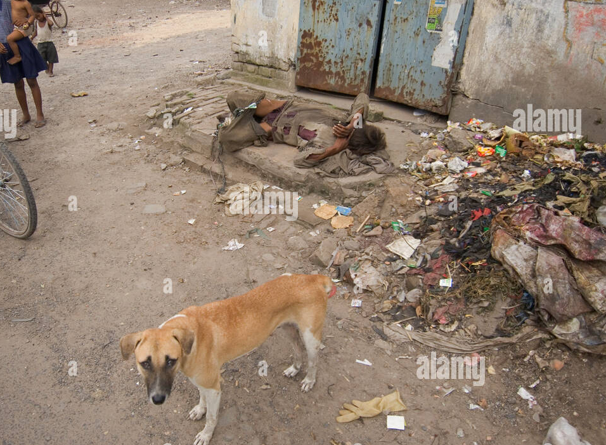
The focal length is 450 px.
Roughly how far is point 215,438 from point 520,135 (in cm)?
473

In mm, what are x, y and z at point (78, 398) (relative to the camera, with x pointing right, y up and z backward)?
(-1535, -1201, -2936)

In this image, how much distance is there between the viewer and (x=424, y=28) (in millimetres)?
6132

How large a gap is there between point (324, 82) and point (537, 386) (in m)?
5.35

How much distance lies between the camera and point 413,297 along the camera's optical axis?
3.82 m

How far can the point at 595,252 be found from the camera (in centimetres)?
342

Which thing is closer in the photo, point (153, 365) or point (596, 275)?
point (153, 365)

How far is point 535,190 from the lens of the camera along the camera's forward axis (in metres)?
4.46

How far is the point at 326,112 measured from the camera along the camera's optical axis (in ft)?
20.0

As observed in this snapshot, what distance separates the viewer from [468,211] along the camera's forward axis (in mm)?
4424

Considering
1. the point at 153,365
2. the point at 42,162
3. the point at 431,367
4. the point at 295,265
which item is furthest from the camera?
the point at 42,162

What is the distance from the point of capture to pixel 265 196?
5284 mm

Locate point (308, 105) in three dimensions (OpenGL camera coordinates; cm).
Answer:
(6, 163, -638)

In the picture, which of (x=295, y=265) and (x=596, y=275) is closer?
(x=596, y=275)

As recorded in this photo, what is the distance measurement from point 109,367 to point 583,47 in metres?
5.71

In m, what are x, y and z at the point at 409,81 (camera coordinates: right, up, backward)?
(1.45, 1.95, -6.48)

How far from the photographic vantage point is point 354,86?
22.9 feet

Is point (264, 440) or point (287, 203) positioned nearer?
point (264, 440)

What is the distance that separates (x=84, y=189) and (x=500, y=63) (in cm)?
538

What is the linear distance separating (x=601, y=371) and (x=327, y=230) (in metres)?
2.51

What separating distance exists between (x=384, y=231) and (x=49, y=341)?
3141 mm

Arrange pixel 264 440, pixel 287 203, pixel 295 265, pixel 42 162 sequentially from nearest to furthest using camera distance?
pixel 264 440 < pixel 295 265 < pixel 287 203 < pixel 42 162

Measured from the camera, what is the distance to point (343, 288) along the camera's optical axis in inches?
160
